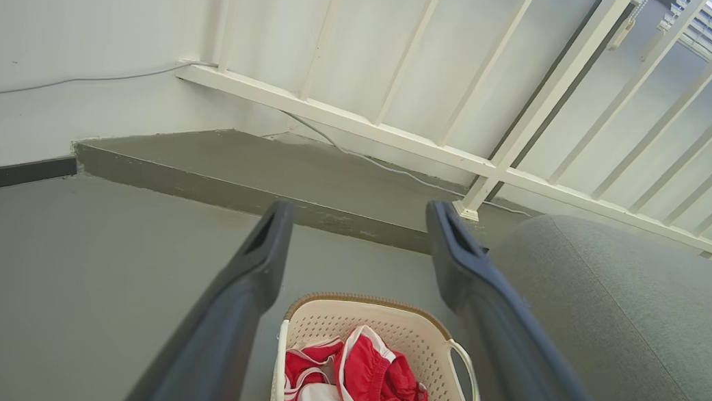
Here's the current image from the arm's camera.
1. So which is further, the surface at (x=100, y=94) or the surface at (x=294, y=108)?
surface at (x=294, y=108)
2. What is the distance between the surface at (x=100, y=94) and the surface at (x=598, y=302), measured point to point? In millimetres, please. Number only.
967
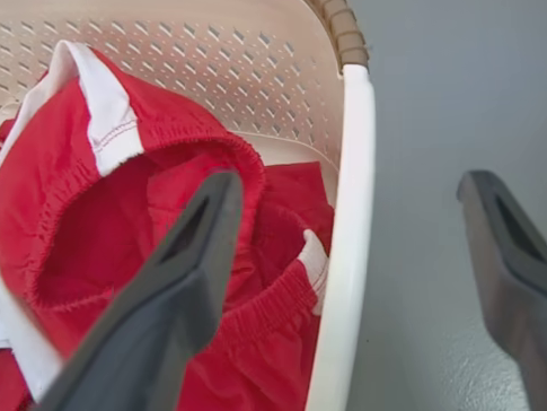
3. So which is further, the surface at (x=78, y=317) or the surface at (x=545, y=352)?
surface at (x=78, y=317)
4. What is the distance between the surface at (x=545, y=352) and the surface at (x=227, y=360), measured point to point? In millimetres, please. Number only.
173
